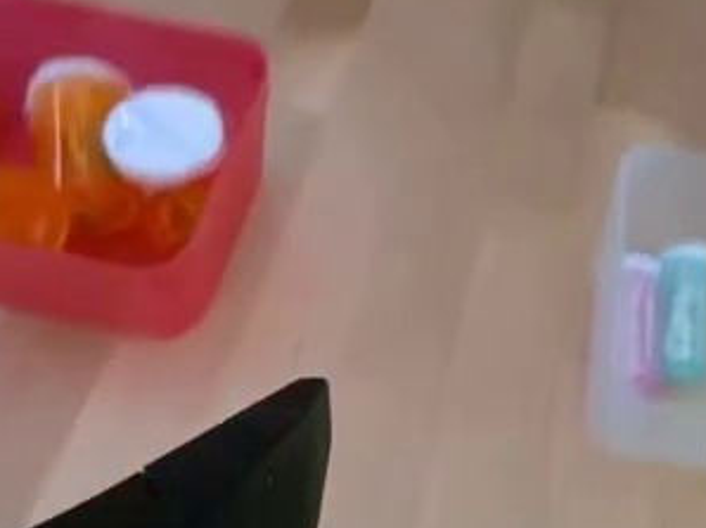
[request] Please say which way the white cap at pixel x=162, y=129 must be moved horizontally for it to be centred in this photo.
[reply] right
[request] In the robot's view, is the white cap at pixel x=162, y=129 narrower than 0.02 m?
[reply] nope
